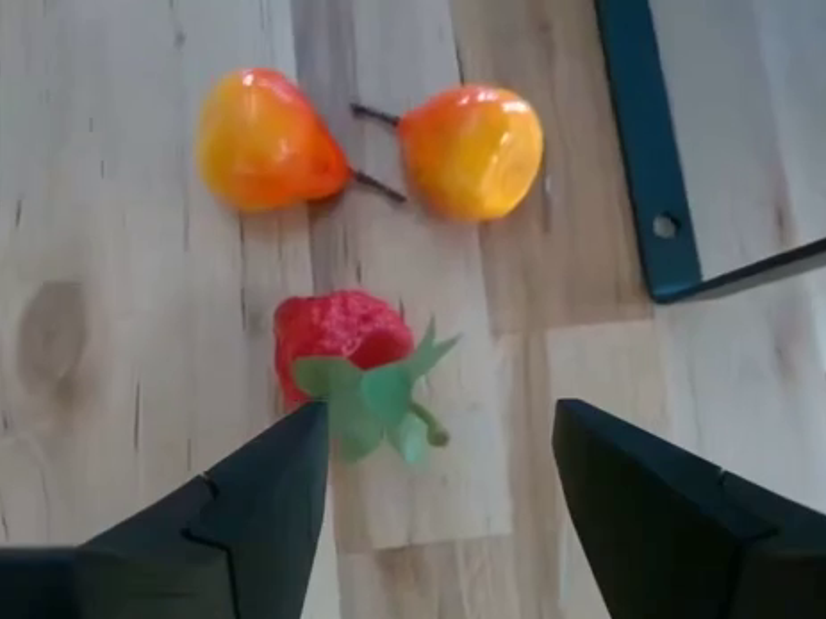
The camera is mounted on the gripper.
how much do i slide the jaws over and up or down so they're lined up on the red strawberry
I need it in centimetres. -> Just 2.2 cm to the left and 1.3 cm up.
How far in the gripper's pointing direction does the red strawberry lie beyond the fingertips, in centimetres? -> 1.6 cm or so.
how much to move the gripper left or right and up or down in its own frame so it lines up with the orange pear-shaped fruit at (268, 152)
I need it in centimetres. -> To line the gripper up with the orange pear-shaped fruit at (268, 152) in its own frame, it should move 3.9 cm to the left and 4.6 cm up.
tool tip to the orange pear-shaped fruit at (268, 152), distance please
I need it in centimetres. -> 7.1 cm away.
